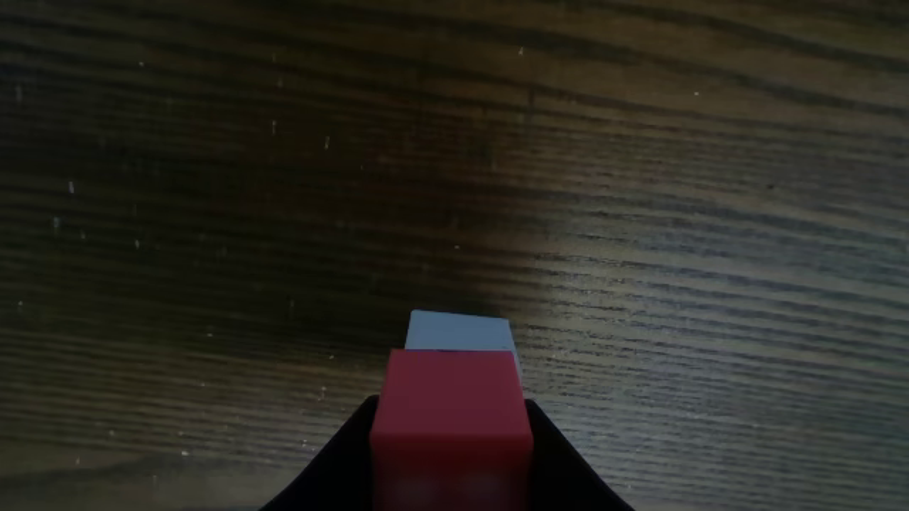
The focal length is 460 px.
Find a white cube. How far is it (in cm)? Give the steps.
Position in the image: (462, 334)
Endpoints: (409, 323), (514, 347)
Span in the image = sqrt((514 - 409)^2 + (347 - 323)^2) = 108 px
Actual span ≈ 2.7 cm
Depth = focal length * actual span / span in the image = 460 * 2.7 / 108 = 11.5 cm
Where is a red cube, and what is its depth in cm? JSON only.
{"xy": [452, 405], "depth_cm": 8.0}
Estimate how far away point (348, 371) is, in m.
0.127
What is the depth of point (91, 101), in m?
0.108
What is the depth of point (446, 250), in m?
0.118
